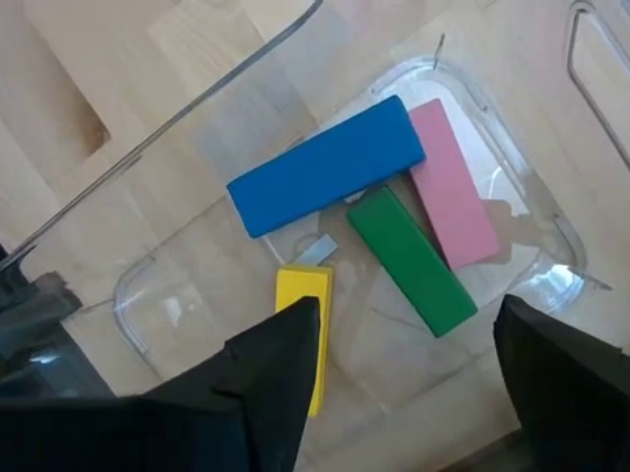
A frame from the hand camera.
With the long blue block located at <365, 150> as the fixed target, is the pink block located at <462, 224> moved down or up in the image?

up

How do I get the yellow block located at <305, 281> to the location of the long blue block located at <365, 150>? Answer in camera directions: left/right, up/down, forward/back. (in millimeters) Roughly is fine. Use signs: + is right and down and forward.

[29, -59, -18]

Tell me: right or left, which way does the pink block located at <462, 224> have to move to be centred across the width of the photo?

left

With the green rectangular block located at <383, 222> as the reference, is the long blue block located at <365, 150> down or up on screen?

up

